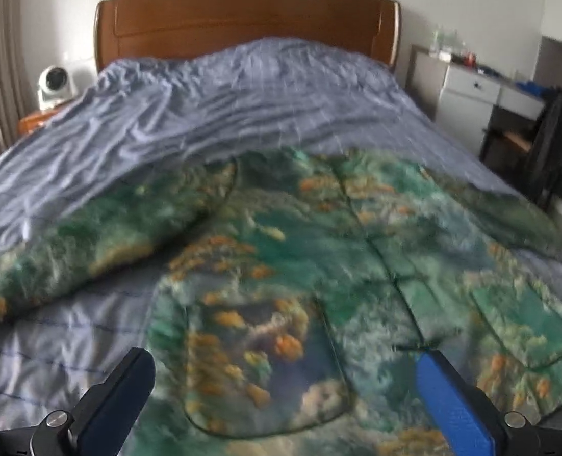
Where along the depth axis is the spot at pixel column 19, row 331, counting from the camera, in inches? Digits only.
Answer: 10.2
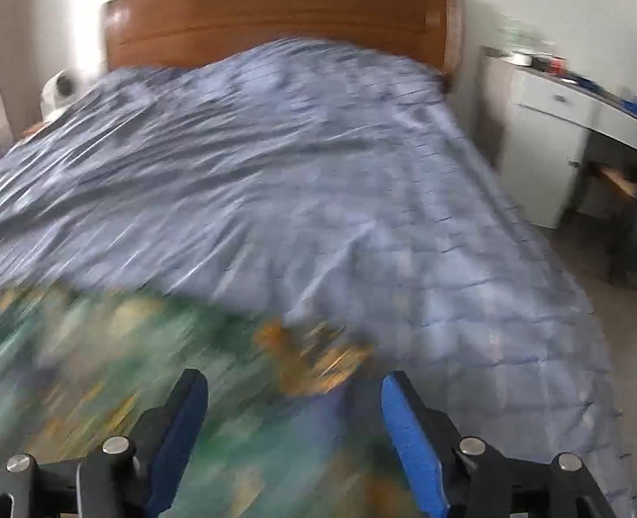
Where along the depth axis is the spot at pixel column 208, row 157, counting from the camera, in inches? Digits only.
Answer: 27.2
